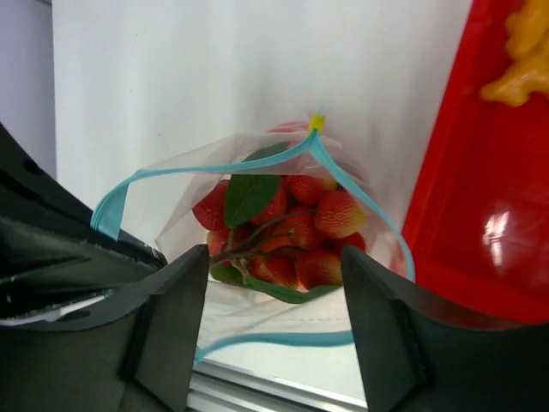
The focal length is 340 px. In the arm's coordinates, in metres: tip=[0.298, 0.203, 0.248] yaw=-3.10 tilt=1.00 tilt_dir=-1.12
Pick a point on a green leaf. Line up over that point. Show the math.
Green leaf: at (250, 192)
Where the gripper would land: (397, 229)
Gap right in the image ≈ -0.070 m
Gap up in the image ≈ 0.033 m
Image right, in the arm's axes = (cos(yaw), sin(yaw)) = (cos(-3.10), sin(-3.10)) = (-0.999, -0.042)
Image up, in the arm's axes = (-sin(yaw), cos(yaw)) = (0.042, -0.999)
Move = gap right * image right + gap up * image up = -0.070 * (-0.999, -0.042) + 0.033 * (0.042, -0.999) = (0.071, -0.030) m
New position = tip + move = (0.298, 0.203) + (0.071, -0.030) = (0.369, 0.173) m
Distance to move = sqrt(0.071^2 + (-0.030)^2) = 0.077 m
Lined up before moving (within 0.02 m)? 0.077 >= 0.02, so no
